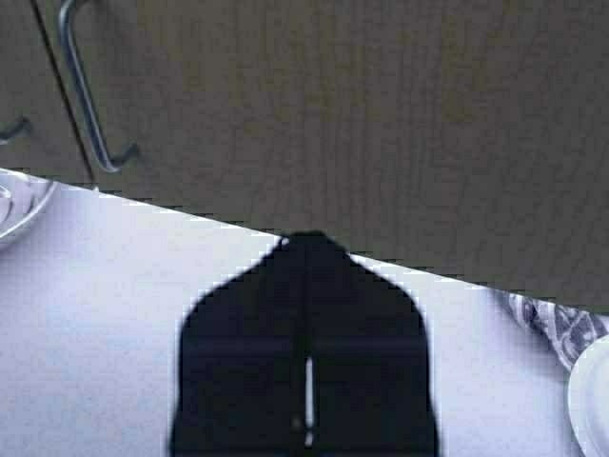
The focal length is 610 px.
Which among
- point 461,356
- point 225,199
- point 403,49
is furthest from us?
point 461,356

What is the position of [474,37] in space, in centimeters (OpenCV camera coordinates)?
(5.8, -7.1, 24.8)

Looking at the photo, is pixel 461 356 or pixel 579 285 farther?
pixel 461 356

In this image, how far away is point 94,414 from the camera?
669mm

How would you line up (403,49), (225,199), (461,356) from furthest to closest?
1. (461,356)
2. (225,199)
3. (403,49)

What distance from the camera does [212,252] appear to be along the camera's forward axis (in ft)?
2.746

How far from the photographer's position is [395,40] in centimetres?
26.0

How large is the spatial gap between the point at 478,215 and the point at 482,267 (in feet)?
0.125

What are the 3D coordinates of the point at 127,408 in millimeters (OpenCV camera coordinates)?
(-226, 218, 673)

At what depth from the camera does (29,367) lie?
71.2cm

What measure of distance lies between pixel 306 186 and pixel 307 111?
50mm

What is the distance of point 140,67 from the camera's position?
12.43 inches

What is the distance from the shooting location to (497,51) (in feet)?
0.817

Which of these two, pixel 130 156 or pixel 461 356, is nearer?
pixel 130 156

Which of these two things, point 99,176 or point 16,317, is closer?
point 99,176

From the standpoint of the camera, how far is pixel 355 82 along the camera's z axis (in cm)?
28.2

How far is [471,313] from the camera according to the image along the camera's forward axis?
754mm

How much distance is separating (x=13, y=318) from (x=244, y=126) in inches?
23.29

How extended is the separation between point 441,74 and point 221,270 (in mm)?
596

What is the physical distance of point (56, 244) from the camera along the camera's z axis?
0.838 metres

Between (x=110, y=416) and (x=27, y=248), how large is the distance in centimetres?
29.6

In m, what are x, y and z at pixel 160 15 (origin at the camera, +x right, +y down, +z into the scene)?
(-0.082, -0.094, 0.290)

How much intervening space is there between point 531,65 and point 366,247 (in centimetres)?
14.6
